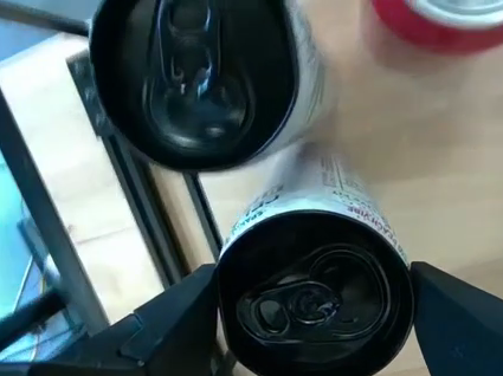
Operator: Wiping the photo from its right edge toward its left edge, which gets reached sooner, the red can at (x=457, y=27) or the black-topped can at (x=317, y=291)?
Robot: the red can
Operator: Which side of the red can at (x=457, y=27) would you tap to send it away from the middle of the picture, right or left?
Robot: left
